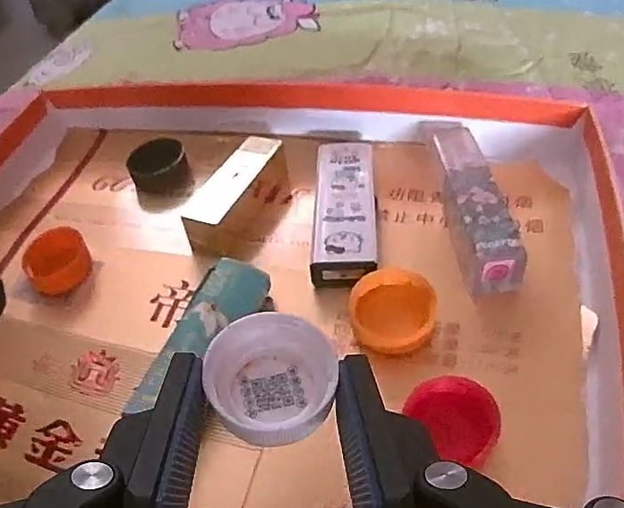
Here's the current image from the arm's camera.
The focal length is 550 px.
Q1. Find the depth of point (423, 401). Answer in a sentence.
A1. The depth of point (423, 401) is 6.4 in.

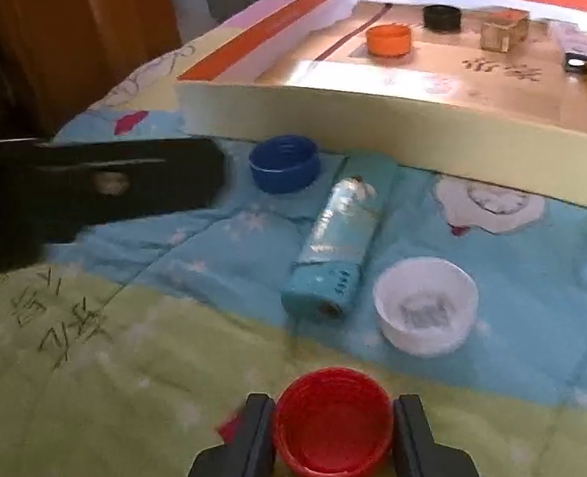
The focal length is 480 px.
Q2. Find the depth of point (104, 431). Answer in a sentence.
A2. The depth of point (104, 431) is 5.4 in.

